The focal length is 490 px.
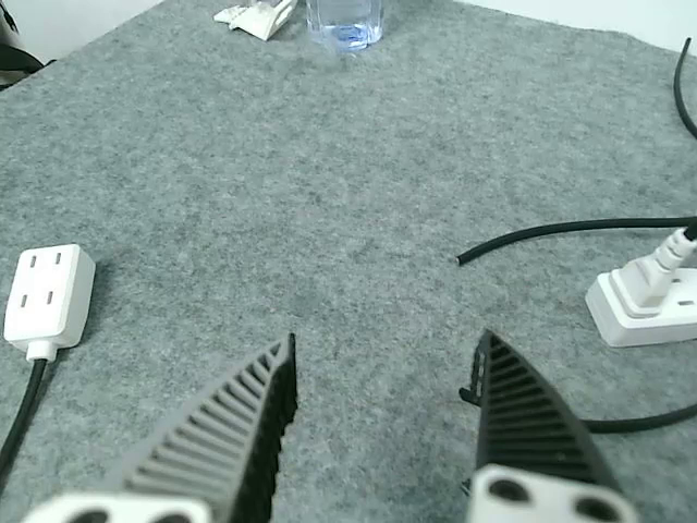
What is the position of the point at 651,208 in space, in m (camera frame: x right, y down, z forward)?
(0.171, -0.030, 0.275)

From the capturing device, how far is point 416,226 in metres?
0.271

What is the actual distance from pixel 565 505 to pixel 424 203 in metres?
0.223

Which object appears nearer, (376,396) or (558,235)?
(376,396)

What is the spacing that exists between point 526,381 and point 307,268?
163 millimetres

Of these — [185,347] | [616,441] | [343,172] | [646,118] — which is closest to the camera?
[616,441]

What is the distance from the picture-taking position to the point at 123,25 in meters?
0.428

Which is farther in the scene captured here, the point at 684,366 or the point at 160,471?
the point at 684,366

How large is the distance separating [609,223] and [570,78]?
14.7 centimetres

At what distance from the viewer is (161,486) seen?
0.079 metres

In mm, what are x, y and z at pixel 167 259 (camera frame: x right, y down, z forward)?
(-95, -2, 262)

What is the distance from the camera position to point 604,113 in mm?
328

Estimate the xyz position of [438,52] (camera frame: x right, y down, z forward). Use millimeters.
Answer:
(72, -164, 385)

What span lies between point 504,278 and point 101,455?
0.197 m

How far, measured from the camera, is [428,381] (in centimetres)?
21.4

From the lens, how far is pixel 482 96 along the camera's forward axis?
1.135 feet

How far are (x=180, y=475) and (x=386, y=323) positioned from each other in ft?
0.521

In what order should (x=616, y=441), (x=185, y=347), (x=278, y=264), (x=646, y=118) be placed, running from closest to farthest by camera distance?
(x=616, y=441), (x=185, y=347), (x=278, y=264), (x=646, y=118)

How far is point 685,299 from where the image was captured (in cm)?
21.3

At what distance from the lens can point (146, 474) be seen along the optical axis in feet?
0.267

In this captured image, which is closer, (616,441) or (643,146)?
(616,441)

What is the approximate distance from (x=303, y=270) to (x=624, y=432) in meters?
0.159

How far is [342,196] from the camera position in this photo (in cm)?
28.8
